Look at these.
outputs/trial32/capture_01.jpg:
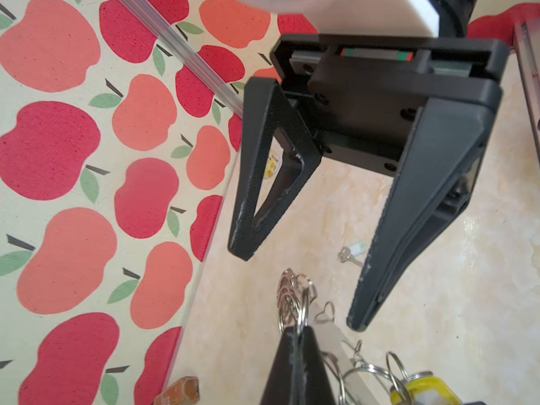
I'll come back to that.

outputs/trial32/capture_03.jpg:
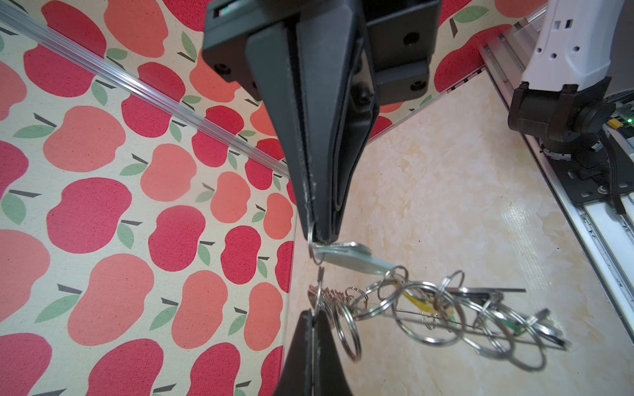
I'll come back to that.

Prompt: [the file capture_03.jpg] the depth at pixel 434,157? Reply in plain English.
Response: Estimated at 53.9 cm.

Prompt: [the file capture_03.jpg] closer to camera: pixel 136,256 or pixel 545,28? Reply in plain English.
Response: The nearer one is pixel 545,28.

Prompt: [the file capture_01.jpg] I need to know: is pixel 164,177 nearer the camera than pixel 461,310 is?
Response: No

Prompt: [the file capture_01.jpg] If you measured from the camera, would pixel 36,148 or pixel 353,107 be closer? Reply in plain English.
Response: Going with pixel 353,107.

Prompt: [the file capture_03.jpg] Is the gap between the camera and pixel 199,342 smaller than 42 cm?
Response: No

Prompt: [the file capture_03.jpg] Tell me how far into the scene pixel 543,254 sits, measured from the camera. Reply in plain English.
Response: Roughly 34.0 cm.

